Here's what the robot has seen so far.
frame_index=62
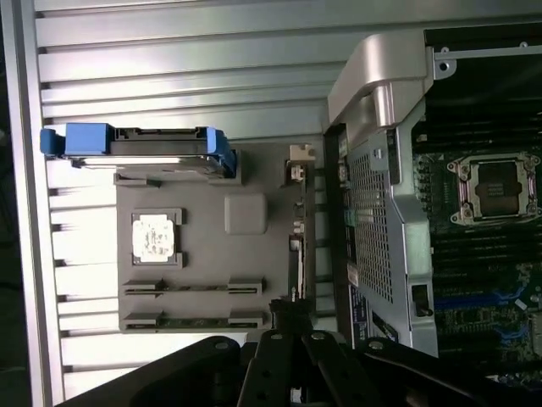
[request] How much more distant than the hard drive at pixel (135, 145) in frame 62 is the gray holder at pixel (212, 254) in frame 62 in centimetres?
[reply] 14.6 centimetres
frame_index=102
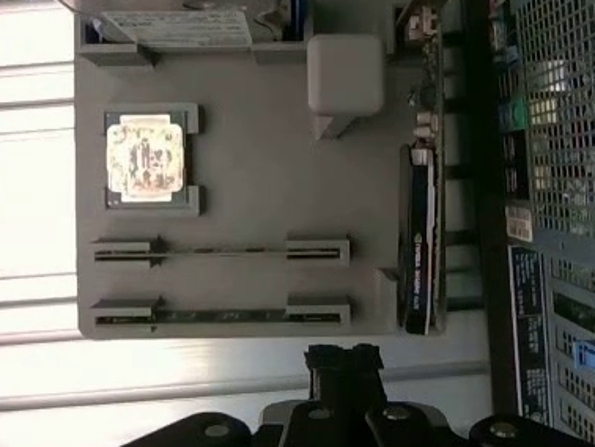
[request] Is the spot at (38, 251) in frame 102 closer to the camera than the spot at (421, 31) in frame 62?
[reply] no
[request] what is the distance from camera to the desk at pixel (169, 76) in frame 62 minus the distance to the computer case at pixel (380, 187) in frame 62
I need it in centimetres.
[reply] 13.1 centimetres
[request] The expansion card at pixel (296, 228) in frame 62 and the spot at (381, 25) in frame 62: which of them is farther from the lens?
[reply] the spot at (381, 25) in frame 62
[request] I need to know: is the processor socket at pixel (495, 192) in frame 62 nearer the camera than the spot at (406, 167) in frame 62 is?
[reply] no
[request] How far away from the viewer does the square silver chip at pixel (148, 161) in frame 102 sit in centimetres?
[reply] 35.0 centimetres
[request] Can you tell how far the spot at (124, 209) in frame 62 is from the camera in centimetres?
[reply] 36.5 centimetres
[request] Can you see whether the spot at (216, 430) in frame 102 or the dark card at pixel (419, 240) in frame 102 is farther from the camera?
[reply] the dark card at pixel (419, 240) in frame 102
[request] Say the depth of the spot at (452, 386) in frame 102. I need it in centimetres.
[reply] 37.7 centimetres
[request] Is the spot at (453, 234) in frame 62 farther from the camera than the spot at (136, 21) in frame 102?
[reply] yes
